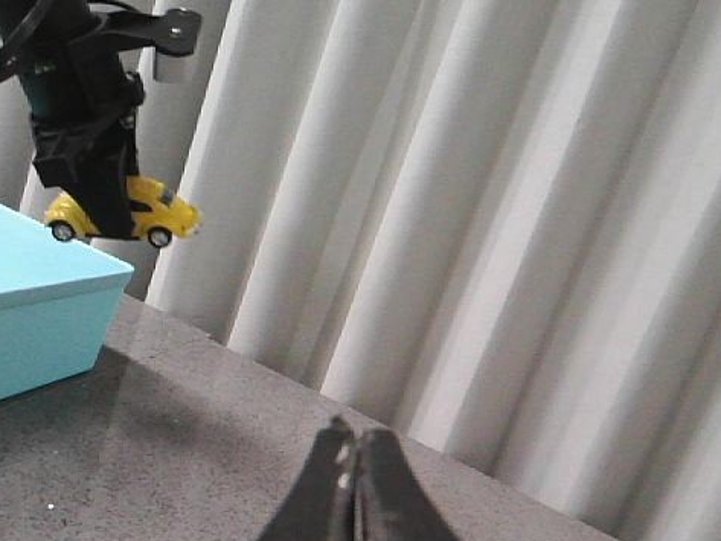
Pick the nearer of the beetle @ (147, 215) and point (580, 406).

The beetle @ (147, 215)

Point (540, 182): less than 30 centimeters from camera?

Nope

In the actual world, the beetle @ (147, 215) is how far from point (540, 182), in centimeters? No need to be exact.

36 centimeters

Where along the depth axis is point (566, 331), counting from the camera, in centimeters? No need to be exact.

74 centimeters

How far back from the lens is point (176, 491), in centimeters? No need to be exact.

55 centimeters

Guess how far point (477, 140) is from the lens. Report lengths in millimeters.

740 millimeters

